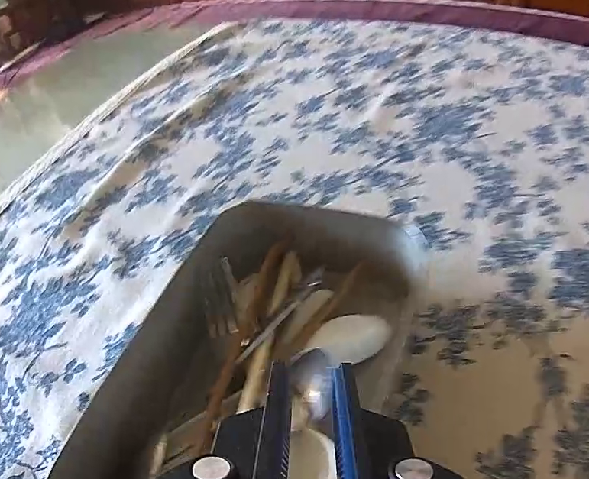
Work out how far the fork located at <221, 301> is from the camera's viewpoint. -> Around 275 millimetres.
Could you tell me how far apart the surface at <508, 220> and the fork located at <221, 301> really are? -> Around 206 millimetres.
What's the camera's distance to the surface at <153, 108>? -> Around 544 millimetres.
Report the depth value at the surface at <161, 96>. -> Around 564 millimetres.
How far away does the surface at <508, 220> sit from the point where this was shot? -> Around 312 millimetres.
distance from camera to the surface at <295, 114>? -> Around 465 millimetres.
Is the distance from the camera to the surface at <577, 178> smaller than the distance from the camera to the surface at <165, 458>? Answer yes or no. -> No.
